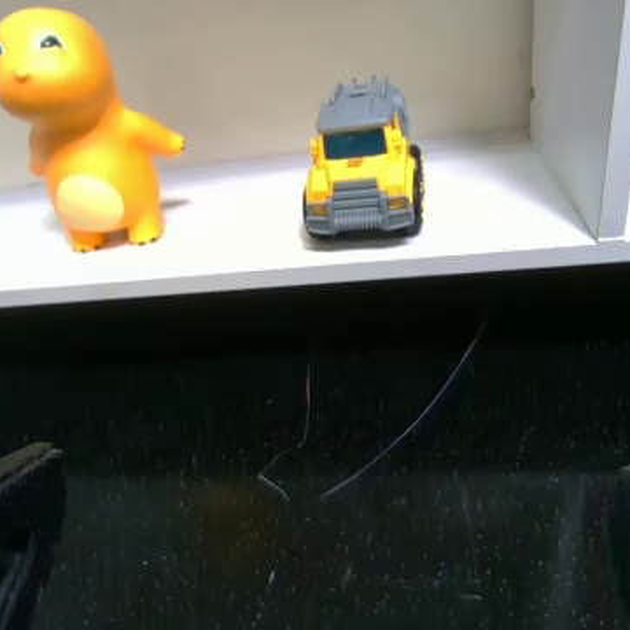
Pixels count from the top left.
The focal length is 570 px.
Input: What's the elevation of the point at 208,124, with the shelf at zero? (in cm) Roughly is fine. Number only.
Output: 3
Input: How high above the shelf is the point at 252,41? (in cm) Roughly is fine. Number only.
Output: 9
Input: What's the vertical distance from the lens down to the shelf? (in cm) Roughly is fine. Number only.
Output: 14
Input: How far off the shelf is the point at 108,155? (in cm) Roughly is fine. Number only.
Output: 6
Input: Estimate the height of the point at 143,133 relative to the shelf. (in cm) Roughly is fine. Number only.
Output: 6
